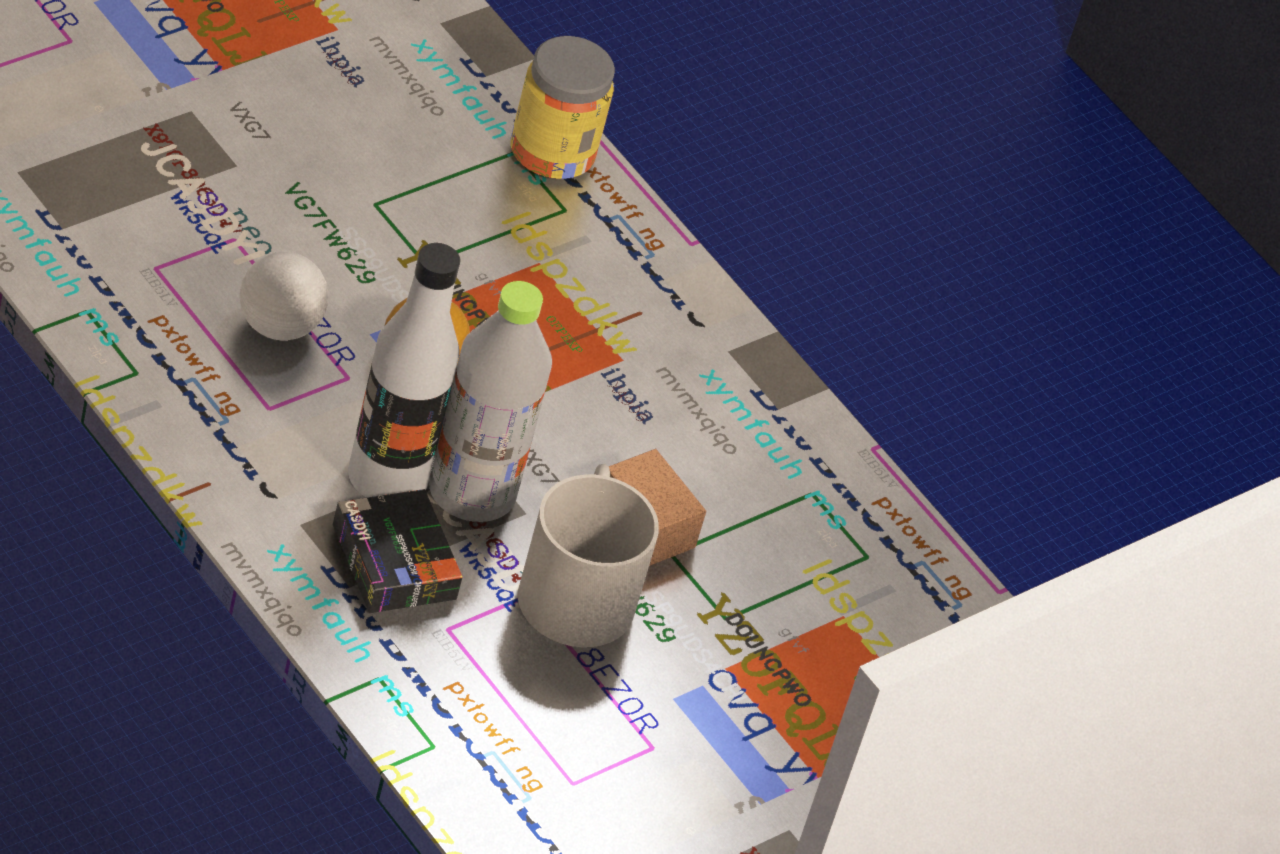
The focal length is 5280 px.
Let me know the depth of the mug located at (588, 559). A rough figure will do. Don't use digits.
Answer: Three hundred eighty-six centimetres.
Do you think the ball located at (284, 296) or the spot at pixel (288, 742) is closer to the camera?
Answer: The ball located at (284, 296).
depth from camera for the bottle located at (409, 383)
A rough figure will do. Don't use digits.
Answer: Three hundred seventy-seven centimetres.
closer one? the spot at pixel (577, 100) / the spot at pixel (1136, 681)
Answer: The spot at pixel (1136, 681).
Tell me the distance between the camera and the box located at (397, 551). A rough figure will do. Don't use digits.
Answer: Three hundred eighty centimetres.
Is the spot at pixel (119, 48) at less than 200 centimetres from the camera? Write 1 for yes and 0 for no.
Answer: 0
